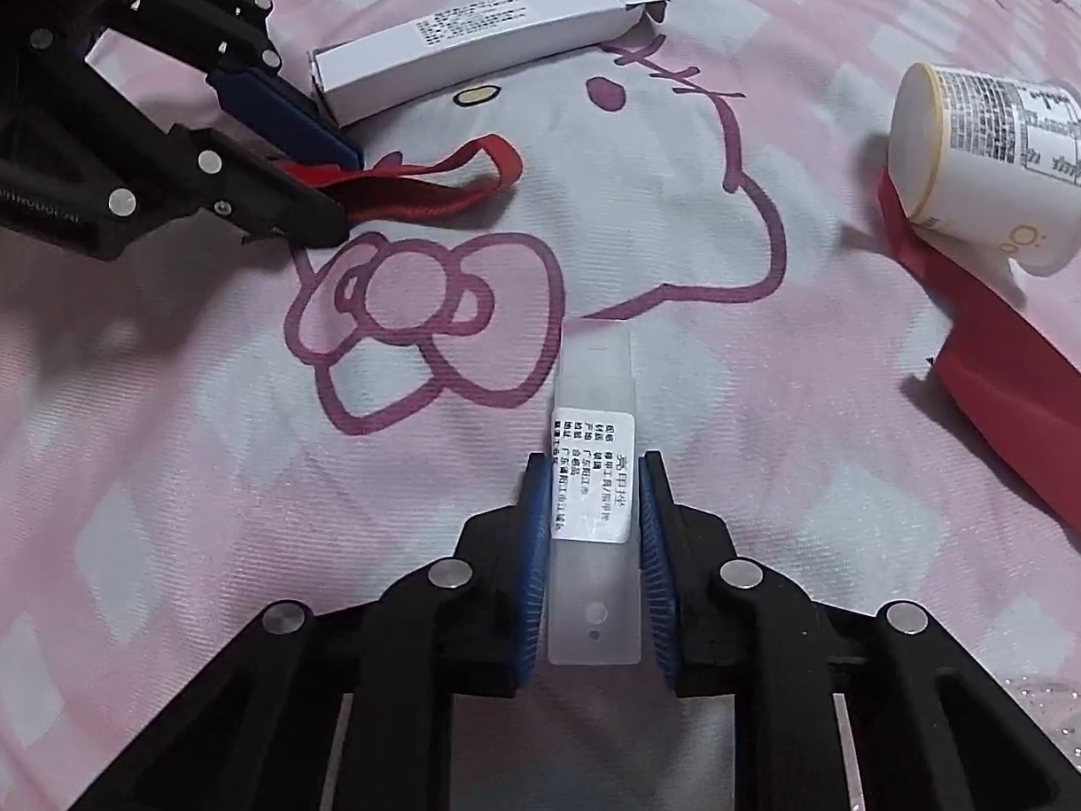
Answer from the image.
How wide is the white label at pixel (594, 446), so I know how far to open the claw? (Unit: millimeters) Close to 17 mm.
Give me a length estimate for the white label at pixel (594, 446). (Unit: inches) About 1.1 in, I think.
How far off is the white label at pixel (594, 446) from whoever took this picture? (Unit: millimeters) Roughly 117 mm from the viewpoint.
